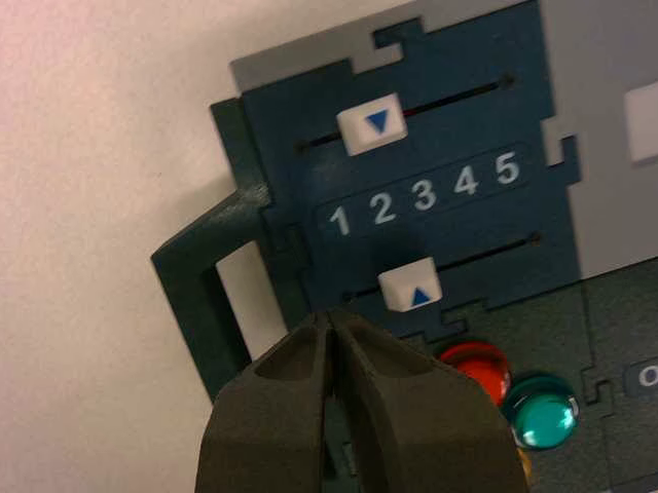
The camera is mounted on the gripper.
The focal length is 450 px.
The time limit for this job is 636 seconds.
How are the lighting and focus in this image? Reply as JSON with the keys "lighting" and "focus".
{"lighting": "dim and uneven", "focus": "slightly soft"}
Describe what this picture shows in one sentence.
A dark gripper is seen over a board with two white sliders, the numbers 1 to 5, and red and green buttons, lying on a pale surface.
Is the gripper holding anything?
No, the gripper does not appear to be holding anything.
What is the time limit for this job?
The time limit is 636 seconds.
I need to know which is nearer the camera, the point at (397, 356) or the point at (59, 317). Reply in plain English.
The point at (397, 356), it seems.
